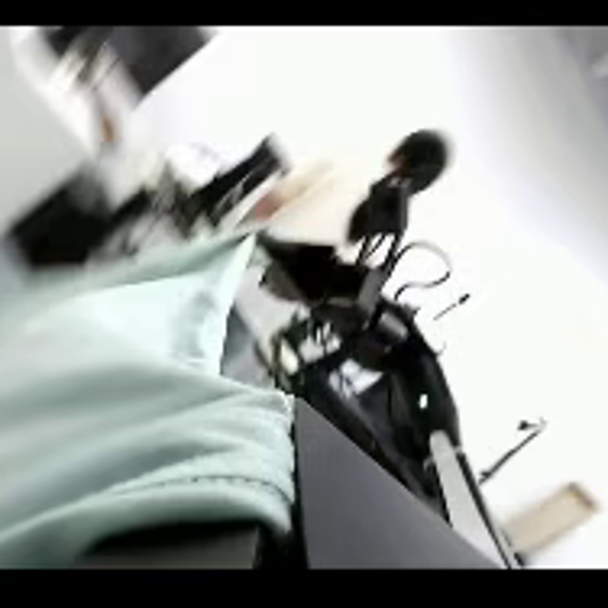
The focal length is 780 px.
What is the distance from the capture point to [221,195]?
275.8cm

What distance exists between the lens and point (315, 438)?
143mm

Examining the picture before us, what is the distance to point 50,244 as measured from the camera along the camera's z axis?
283.2 centimetres

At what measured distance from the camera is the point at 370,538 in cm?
11.0

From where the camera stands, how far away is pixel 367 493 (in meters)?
0.123

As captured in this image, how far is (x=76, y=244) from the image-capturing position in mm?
2837

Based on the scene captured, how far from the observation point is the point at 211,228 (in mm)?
2741
